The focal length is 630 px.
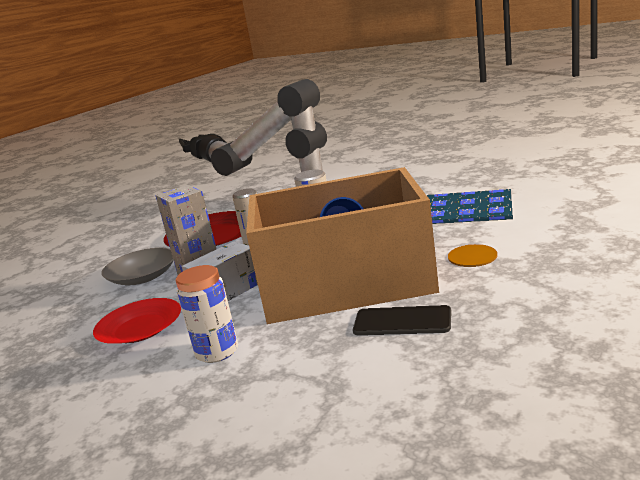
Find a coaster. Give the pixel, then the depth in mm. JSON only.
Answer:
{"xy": [472, 255], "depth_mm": 1172}

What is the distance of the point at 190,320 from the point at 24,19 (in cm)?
329.5

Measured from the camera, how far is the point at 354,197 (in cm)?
119.3

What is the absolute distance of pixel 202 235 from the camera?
1.204m

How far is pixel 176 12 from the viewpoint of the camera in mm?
4506

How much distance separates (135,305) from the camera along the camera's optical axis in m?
1.184

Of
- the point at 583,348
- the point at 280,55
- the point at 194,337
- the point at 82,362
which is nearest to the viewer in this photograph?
the point at 583,348

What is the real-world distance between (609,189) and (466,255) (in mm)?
430

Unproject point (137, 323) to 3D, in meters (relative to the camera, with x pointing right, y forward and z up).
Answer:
(-0.333, 1.141, -0.152)

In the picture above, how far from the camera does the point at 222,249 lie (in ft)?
3.954

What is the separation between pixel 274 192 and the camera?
3.866 feet

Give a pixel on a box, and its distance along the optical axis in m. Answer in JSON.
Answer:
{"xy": [186, 224], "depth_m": 1.180}

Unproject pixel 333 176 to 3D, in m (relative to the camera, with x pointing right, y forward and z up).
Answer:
(0.039, 1.796, 0.182)

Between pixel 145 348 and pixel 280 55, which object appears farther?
pixel 280 55

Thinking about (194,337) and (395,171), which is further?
(395,171)

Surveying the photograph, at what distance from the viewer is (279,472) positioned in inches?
29.04

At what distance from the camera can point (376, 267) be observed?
104.4 centimetres

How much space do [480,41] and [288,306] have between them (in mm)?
1991
